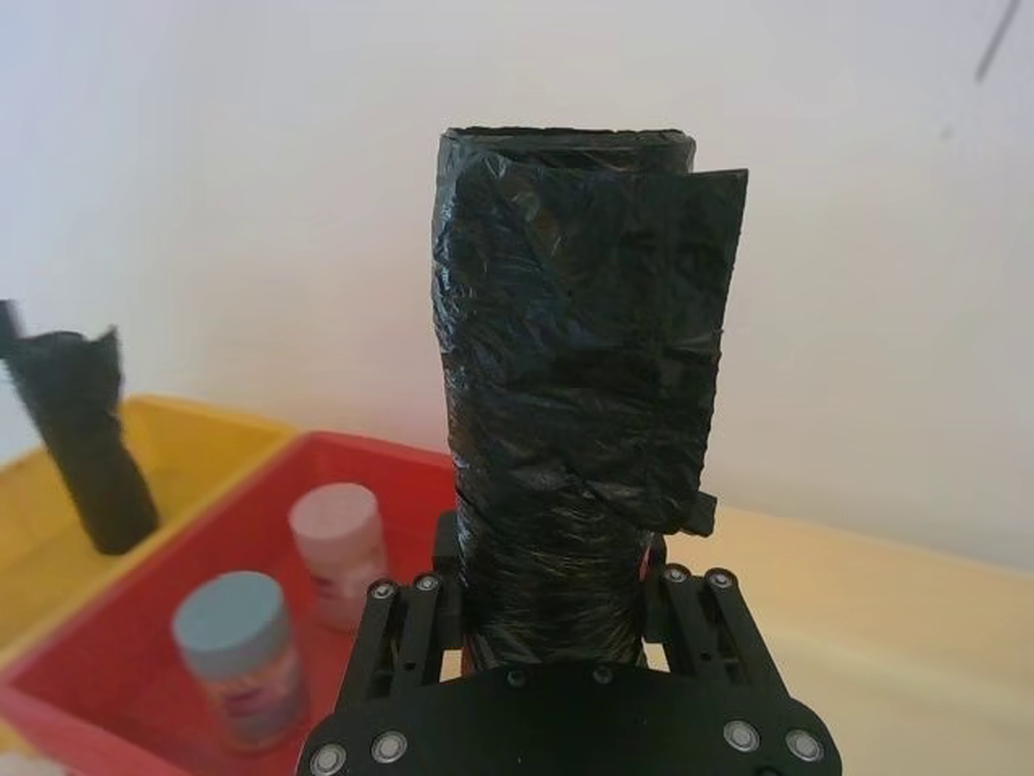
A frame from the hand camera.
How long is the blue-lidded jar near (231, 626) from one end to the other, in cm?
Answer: I'd say 8 centimeters.
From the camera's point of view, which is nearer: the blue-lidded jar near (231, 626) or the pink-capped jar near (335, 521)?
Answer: The blue-lidded jar is in front.
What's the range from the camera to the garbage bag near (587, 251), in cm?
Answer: Roughly 9 centimeters from the viewpoint.
